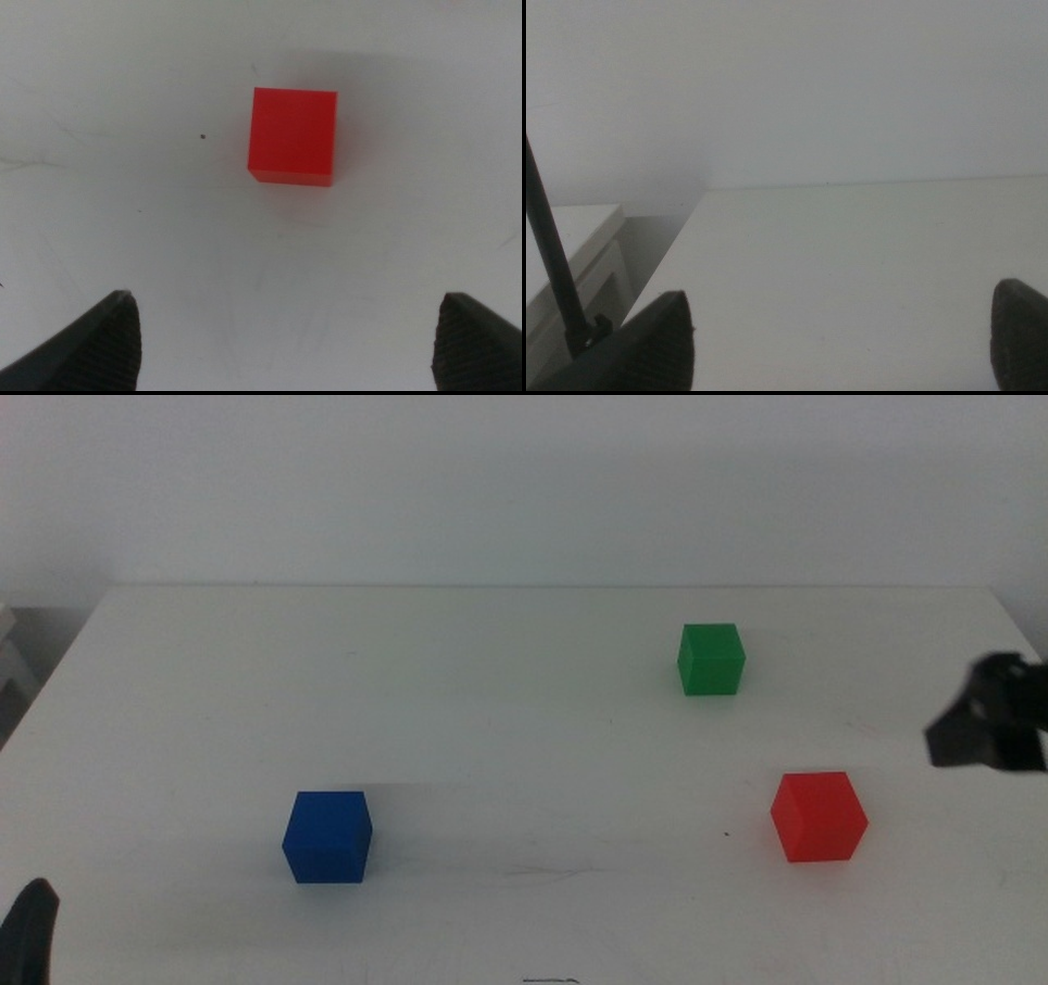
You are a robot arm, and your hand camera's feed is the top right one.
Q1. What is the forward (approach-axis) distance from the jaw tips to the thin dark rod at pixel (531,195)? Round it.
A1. 30 centimetres

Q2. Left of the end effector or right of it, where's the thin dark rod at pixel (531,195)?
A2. Left

